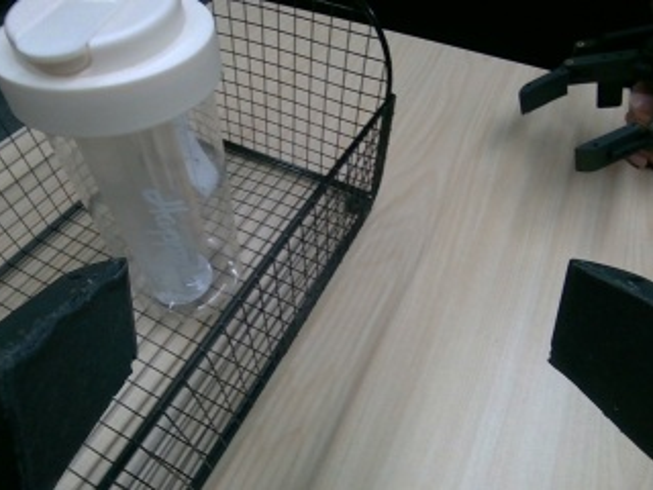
Measured from the camera, the white lid @ 105,62 is 14.3 cm away.
Measured from the camera, the spot at pixel 39,466 is 5.8 cm away.
Measured from the camera, the spot at pixel 429,376 is 27.7 cm away.
